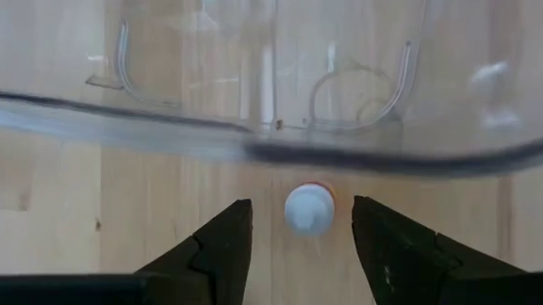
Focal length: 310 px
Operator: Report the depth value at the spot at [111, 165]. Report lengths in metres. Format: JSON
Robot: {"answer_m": 0.158}
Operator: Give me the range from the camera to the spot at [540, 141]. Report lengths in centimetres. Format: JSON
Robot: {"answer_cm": 11.4}
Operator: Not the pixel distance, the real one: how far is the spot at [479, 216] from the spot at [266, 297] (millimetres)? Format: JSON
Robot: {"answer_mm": 95}
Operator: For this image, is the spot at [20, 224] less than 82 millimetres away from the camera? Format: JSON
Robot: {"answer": false}
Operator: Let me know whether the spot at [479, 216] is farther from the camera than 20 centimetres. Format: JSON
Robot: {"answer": false}
